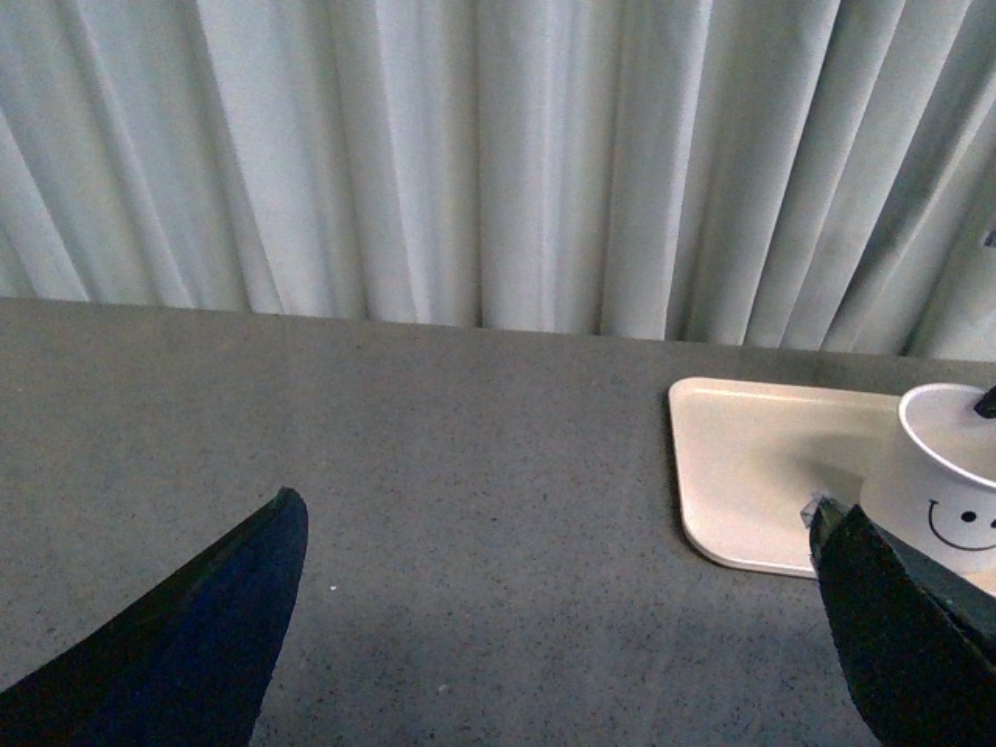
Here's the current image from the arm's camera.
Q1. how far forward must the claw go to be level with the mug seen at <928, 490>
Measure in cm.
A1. approximately 21 cm

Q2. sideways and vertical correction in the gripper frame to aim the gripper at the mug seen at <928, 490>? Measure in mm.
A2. right 252 mm, down 173 mm

